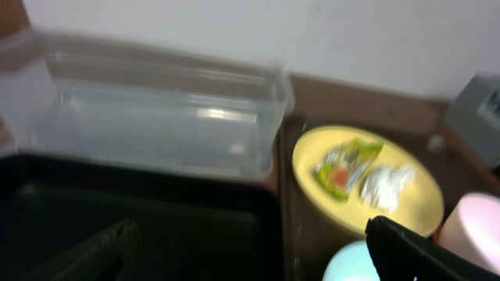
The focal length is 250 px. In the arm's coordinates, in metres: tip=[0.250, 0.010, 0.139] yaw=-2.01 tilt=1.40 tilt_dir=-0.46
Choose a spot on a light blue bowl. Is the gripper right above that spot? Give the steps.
Light blue bowl: pixel (349, 268)
Spot straight below the gripper: below the image
Offset right in the image ~ 0.109 m
Offset up in the image ~ 0.057 m
Image right, in the arm's axes = (cos(yaw), sin(yaw)) = (cos(-2.01), sin(-2.01)) = (-0.425, -0.905)
Image up, in the arm's axes = (-sin(yaw), cos(yaw)) = (0.905, -0.425)
Move = offset right * image right + offset up * image up = 0.109 * (-0.425, -0.905) + 0.057 * (0.905, -0.425) = (0.005, -0.123) m
Goal = tip + move = (0.250, 0.010) + (0.005, -0.123) = (0.255, -0.113) m
Length of the move = sqrt(0.005**2 + (-0.123)**2) = 0.123 m
Lined up (within 0.02 m)? 0.123 >= 0.02, so no
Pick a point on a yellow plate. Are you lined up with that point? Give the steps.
Yellow plate: pixel (417, 215)
Spot straight below the gripper: below the image
Offset right in the image ~ 0.220 m
Offset up in the image ~ 0.132 m
Image right, in the arm's axes = (cos(yaw), sin(yaw)) = (cos(-2.01), sin(-2.01)) = (-0.425, -0.905)
Image up, in the arm's axes = (-sin(yaw), cos(yaw)) = (0.905, -0.425)
Move = offset right * image right + offset up * image up = 0.220 * (-0.425, -0.905) + 0.132 * (0.905, -0.425) = (0.026, -0.255) m
Goal = tip + move = (0.250, 0.010) + (0.026, -0.255) = (0.276, -0.245) m
Length of the move = sqrt(0.026**2 + (-0.255)**2) = 0.256 m
Lined up (within 0.02 m)? 0.256 >= 0.02, so no
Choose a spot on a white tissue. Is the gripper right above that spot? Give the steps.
White tissue: pixel (387, 180)
Spot straight below the gripper: below the image
Offset right in the image ~ 0.183 m
Offset up in the image ~ 0.161 m
Image right, in the arm's axes = (cos(yaw), sin(yaw)) = (cos(-2.01), sin(-2.01)) = (-0.425, -0.905)
Image up, in the arm's axes = (-sin(yaw), cos(yaw)) = (0.905, -0.425)
Move = offset right * image right + offset up * image up = 0.183 * (-0.425, -0.905) + 0.161 * (0.905, -0.425) = (0.068, -0.234) m
Goal = tip + move = (0.250, 0.010) + (0.068, -0.234) = (0.318, -0.224) m
Length of the move = sqrt(0.068**2 + (-0.234)**2) = 0.244 m
Lined up (within 0.02 m)? 0.244 >= 0.02, so no
